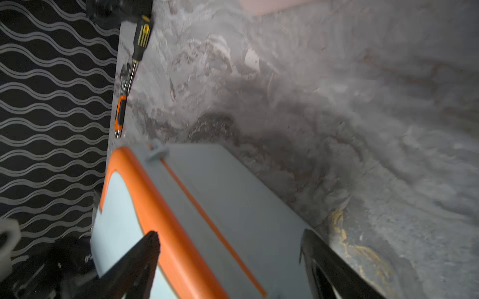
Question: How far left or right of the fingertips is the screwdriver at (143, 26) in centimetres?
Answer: left 19.6

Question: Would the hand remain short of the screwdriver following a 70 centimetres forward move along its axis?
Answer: Nope

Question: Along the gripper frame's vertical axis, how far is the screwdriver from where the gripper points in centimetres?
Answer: up 14.3

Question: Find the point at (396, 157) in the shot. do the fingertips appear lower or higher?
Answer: Lower

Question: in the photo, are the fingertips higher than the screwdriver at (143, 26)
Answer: Nope

